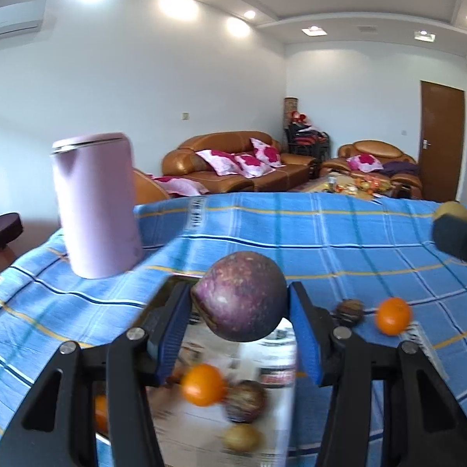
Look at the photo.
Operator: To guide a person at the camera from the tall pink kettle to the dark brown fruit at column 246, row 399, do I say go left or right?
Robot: right
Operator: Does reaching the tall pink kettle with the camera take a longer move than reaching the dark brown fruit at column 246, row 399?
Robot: yes
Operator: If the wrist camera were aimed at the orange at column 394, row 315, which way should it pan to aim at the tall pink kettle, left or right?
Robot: left
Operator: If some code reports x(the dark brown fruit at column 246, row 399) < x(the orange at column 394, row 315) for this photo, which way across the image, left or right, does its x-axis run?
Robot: right
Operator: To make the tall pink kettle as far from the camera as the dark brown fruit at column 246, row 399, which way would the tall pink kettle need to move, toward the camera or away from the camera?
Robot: toward the camera
